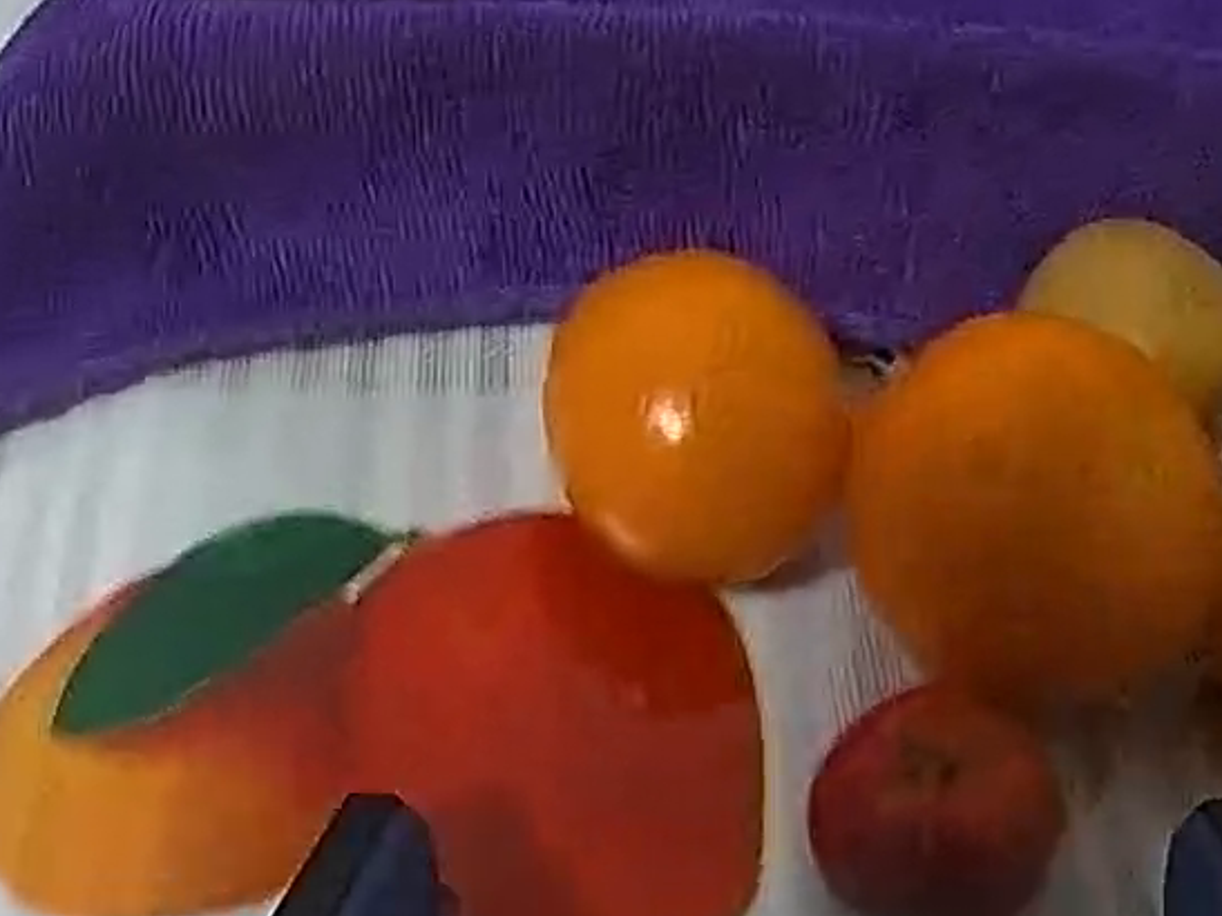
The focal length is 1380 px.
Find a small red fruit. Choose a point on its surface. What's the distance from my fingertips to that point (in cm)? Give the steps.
Where the fingertips would meet: pixel (800, 824), depth ≈ 13.1 cm
Small red fruit: pixel (939, 818), depth ≈ 11.7 cm
Forward = object depth - fingertip depth = 11.7 - 13.1 = -1.4 cm
Right of the fingertips ≈ 1.2 cm
Down from the fingertips ≈ -0.4 cm
Total distance = √(forward² + right² + down²) = √((-1.4)² + 1.2² + (-0.4)²) = 1.9 cm
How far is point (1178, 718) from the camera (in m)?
0.14
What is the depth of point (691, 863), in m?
0.13
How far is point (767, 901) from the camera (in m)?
0.13
